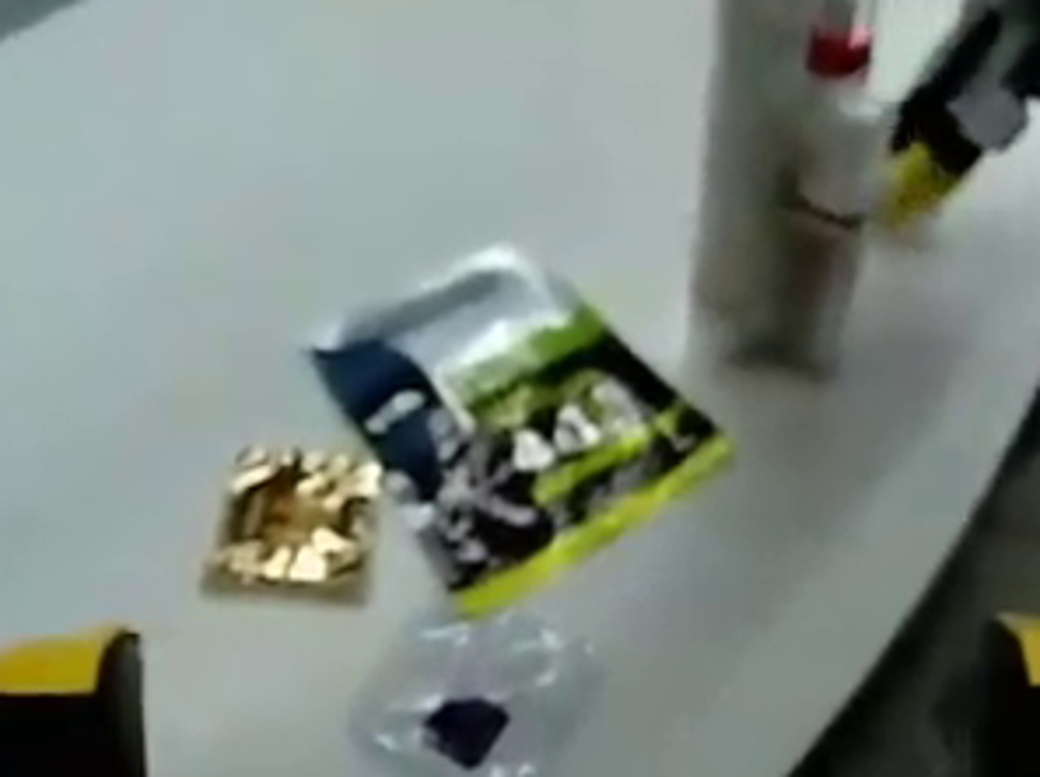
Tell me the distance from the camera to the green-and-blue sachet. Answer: 28.5 centimeters.
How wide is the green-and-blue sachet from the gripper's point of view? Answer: 11.1 centimeters.
